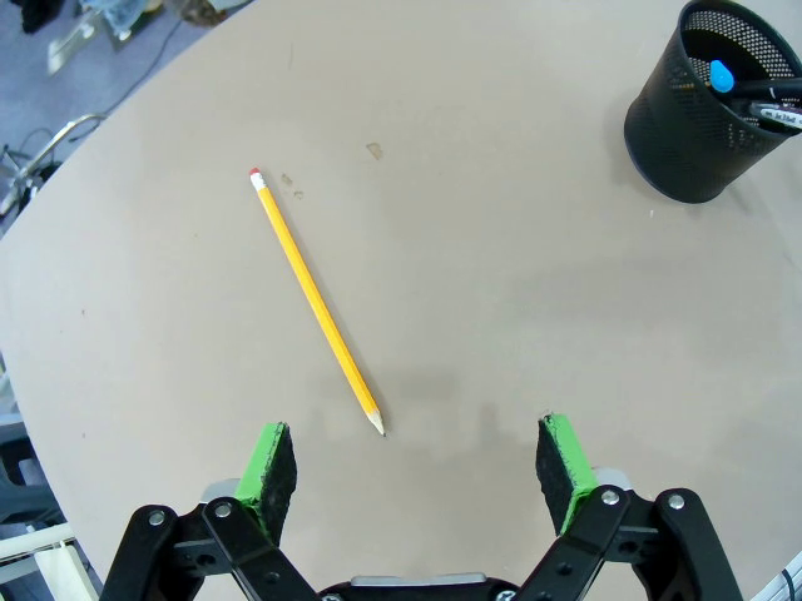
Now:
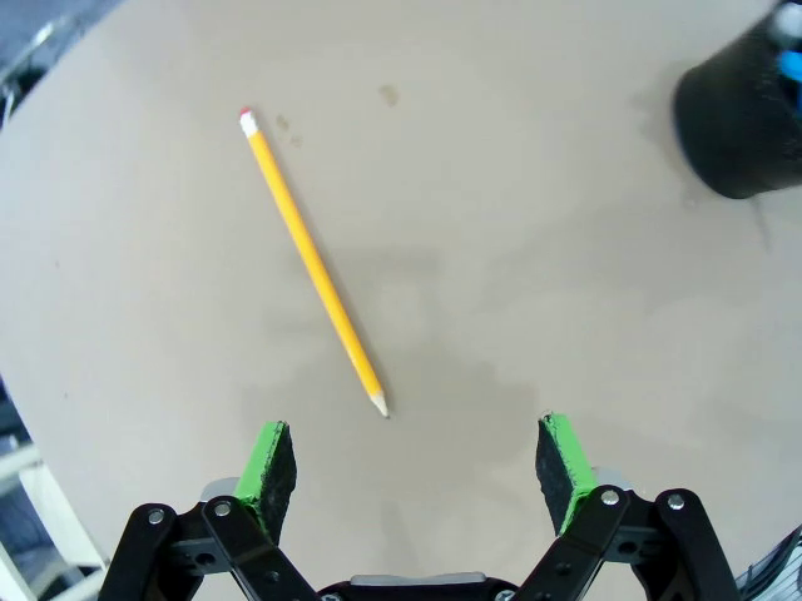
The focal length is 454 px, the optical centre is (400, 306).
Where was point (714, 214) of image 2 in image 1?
[679, 224]
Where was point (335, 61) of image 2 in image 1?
[330, 127]
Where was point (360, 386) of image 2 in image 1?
[358, 410]
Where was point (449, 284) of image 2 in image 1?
[436, 309]
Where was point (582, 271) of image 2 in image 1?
[557, 287]
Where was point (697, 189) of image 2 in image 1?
[658, 203]
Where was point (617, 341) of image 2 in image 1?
[600, 350]
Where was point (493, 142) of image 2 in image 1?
[467, 182]
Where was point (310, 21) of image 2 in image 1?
[308, 95]
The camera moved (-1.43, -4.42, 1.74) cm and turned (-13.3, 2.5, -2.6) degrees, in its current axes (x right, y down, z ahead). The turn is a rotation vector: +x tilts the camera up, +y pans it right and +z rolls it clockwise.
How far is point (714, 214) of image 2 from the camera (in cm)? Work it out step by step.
Same point in image 1: (679, 224)
Lens distortion: too large to triangulate
Depth by eye ≈ 20.5 cm
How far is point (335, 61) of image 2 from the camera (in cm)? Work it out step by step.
Same point in image 1: (330, 127)
Lens distortion: too large to triangulate
Depth by eye ≈ 21.8 cm
